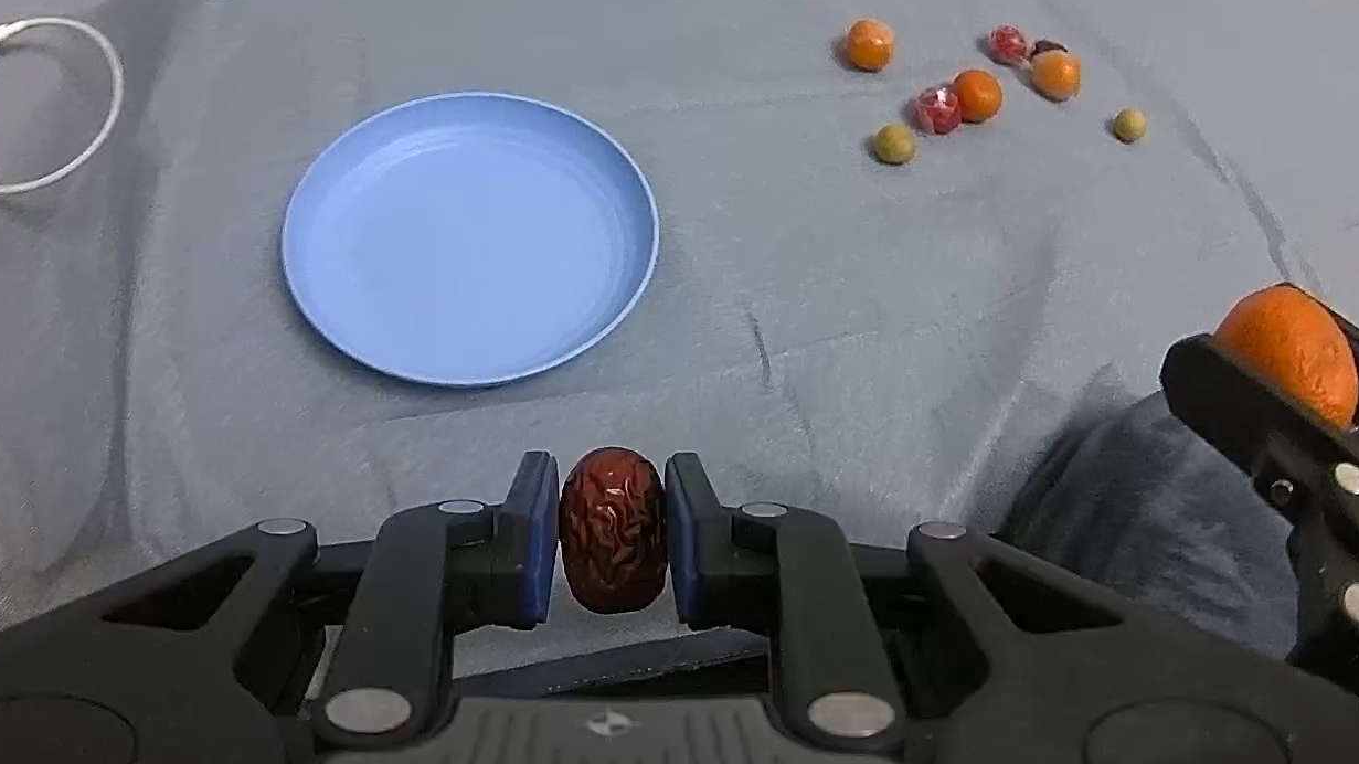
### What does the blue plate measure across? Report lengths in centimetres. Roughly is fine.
20 cm

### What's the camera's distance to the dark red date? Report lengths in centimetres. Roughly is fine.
13 cm

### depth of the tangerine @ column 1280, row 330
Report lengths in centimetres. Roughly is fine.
12 cm

